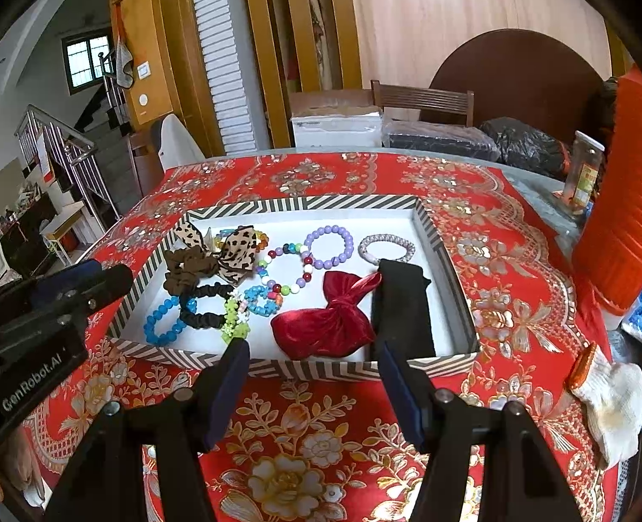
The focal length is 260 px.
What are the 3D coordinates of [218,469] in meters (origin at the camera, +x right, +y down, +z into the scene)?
(-0.073, 0.149, 0.131)

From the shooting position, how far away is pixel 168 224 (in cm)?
41.0

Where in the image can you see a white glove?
(611, 398)

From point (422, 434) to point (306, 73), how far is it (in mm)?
1168

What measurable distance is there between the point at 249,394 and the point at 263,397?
12 millimetres

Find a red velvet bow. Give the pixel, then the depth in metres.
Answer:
(327, 319), 0.207 metres

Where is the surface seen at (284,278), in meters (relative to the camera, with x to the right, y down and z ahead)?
(-0.039, 0.018, 0.272)

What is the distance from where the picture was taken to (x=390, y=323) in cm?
18.4

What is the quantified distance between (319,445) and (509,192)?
52.1 centimetres

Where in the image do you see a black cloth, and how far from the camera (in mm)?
[401,304], 194 mm

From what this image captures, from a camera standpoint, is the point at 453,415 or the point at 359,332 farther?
the point at 359,332

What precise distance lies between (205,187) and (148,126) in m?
0.950

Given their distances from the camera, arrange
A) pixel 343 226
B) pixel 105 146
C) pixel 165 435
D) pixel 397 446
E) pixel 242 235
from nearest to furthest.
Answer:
pixel 165 435 < pixel 397 446 < pixel 242 235 < pixel 343 226 < pixel 105 146

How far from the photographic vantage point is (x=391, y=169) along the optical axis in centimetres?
48.2

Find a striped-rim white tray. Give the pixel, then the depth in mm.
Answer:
(306, 203), 334 mm

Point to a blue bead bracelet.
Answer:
(164,319)

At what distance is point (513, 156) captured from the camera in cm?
57.9

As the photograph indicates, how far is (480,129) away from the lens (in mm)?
650

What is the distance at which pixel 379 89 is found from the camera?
2.527 ft

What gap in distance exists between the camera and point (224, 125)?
1097 mm

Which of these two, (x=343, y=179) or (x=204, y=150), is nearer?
(x=343, y=179)

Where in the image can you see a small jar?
(584, 173)

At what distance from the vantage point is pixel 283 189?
1.461ft
